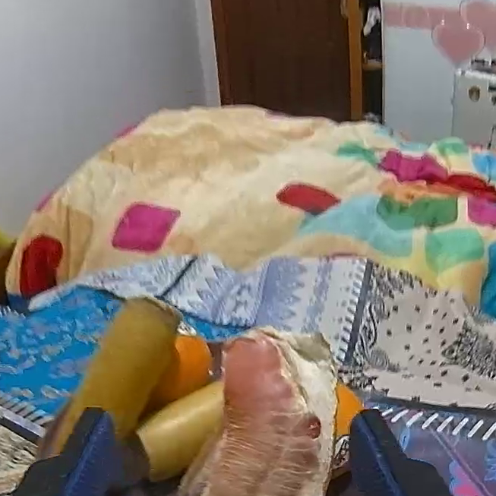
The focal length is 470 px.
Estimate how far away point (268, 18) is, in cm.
228.3
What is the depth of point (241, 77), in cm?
255.2
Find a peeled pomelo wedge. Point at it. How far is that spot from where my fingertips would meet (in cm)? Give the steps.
Where the fingertips would meet: at (232, 435), depth ~ 12.9 cm
Peeled pomelo wedge: at (252, 492), depth ~ 19.0 cm
Ahead = object depth - fingertip depth = 19.0 - 12.9 = 6.1 cm
Right of the fingertips ~ 0.9 cm
Down from the fingertips ~ 4.3 cm
Distance = sqrt(ahead**2 + right**2 + down**2) = sqrt(6.1**2 + 0.9**2 + 4.3**2) = 7.5 cm
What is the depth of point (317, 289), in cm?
46.3
